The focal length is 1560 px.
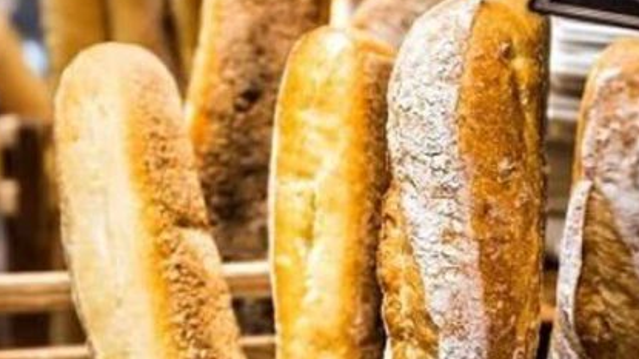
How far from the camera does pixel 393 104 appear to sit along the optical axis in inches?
32.5

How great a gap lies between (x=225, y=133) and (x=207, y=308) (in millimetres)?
262

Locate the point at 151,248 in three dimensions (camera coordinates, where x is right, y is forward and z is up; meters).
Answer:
(-0.10, 0.88, -0.04)

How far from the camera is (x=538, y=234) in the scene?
2.66 feet

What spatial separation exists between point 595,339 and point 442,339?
0.08 metres

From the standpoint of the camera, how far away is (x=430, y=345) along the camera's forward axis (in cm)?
80

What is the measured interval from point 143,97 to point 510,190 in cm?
24

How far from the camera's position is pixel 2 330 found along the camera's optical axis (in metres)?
1.80

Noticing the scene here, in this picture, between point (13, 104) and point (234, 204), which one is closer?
point (234, 204)

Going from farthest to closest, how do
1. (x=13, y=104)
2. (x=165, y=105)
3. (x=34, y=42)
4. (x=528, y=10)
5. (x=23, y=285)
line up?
(x=34, y=42) → (x=13, y=104) → (x=23, y=285) → (x=165, y=105) → (x=528, y=10)

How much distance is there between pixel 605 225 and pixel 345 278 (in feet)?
0.59

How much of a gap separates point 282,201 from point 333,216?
0.16ft

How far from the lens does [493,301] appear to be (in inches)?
31.1

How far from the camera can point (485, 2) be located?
0.81 metres

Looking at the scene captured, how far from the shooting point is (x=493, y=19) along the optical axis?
31.9 inches

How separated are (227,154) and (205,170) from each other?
2 centimetres

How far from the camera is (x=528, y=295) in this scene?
806 mm

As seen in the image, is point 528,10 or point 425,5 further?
point 425,5

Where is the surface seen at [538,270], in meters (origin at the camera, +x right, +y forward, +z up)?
(0.11, 0.81, -0.05)

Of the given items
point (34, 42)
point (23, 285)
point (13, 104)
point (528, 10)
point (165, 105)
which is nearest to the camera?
point (528, 10)

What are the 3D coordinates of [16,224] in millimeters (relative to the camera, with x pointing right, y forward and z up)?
(-318, 1625, -47)

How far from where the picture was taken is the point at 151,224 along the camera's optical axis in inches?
35.0

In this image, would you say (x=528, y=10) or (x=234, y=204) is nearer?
(x=528, y=10)
